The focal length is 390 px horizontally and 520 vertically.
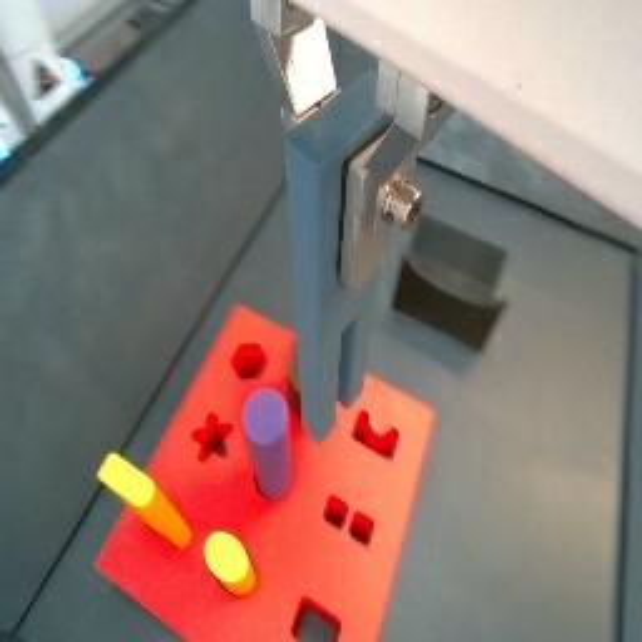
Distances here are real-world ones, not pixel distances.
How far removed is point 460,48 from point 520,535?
1.366 feet

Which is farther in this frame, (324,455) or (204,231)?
(204,231)

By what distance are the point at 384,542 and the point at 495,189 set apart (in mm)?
452

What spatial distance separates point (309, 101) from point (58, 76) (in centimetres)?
55.8

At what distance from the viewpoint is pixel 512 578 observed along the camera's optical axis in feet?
1.225

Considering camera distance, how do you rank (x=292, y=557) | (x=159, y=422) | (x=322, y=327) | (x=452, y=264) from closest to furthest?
1. (x=322, y=327)
2. (x=292, y=557)
3. (x=159, y=422)
4. (x=452, y=264)

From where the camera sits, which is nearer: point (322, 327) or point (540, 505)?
point (322, 327)

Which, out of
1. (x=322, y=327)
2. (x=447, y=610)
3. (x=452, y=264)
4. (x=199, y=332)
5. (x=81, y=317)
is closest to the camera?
(x=322, y=327)

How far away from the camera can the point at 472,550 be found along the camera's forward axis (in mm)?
384

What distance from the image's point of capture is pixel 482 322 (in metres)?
0.451

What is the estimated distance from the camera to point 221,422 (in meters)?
0.385

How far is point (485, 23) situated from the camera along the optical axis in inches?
2.77

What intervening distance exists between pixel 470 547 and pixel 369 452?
4.95 inches

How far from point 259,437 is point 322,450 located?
0.376 feet

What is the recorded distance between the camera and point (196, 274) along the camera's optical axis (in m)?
0.492

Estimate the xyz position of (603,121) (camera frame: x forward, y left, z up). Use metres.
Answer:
(0.061, -0.046, 0.024)

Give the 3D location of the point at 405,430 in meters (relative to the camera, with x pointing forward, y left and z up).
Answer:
(0.384, -0.090, -0.078)

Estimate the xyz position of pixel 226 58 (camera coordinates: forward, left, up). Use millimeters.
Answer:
(538, 119, 274)

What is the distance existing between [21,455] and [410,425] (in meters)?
0.362

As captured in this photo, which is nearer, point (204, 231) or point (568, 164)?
point (568, 164)

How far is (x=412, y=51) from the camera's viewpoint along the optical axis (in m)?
0.076

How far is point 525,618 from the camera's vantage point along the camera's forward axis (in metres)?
0.359

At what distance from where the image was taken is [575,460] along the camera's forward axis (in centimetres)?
42.4
